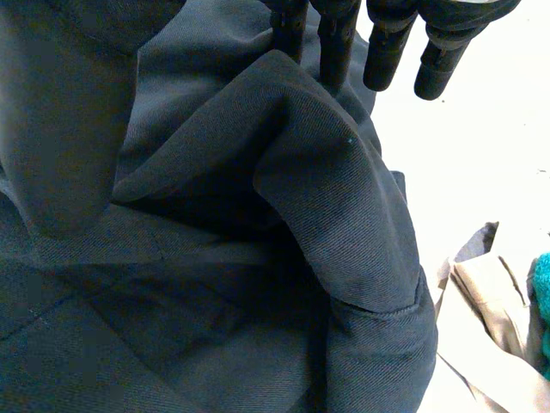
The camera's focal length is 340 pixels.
(1) distance camera the surface at <516, 19>
Tell me briefly.
Solution: Approximately 21.1 inches.
(2) The surface at <491, 113> is how far from the camera? Tell me briefly.
Solution: 23.1 inches from the camera.
(3) What depth does the camera see the surface at <496, 230> at? Tell me briefly.
Solution: Maybe 15.9 inches.
(4) What's the distance to the surface at <520, 122> from the camera position? Tell me briefly.
Solution: Approximately 22.3 inches.
(5) I wonder if the surface at <524, 317> is further away from the camera than the surface at <452, 133>.
Solution: nope
